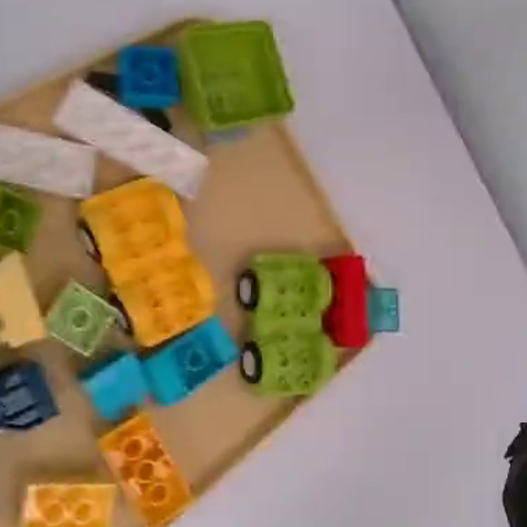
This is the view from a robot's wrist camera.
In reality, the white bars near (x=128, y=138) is 3.3 cm wide.
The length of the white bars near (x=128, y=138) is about 9.8 cm.
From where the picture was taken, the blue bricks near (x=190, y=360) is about 34.2 cm away.
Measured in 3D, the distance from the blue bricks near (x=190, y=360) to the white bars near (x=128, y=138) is 14.4 cm.
